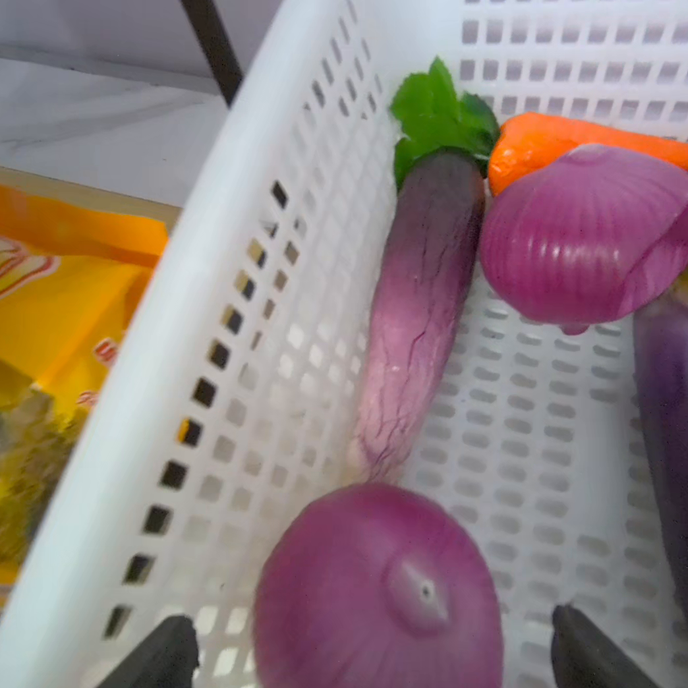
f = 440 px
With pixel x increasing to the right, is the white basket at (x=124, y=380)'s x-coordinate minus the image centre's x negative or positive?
negative
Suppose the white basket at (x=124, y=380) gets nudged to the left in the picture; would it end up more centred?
no
